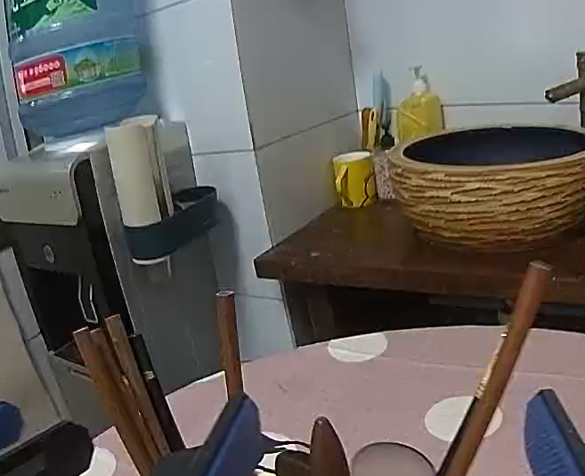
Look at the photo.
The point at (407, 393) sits 0.524 meters from the camera.
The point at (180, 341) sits 1.068 meters from the camera.
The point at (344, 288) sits 0.963 meters from the camera.
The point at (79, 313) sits 1.075 meters from the camera.
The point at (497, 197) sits 0.735 meters from the camera.
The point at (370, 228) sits 1.021 meters from the camera.
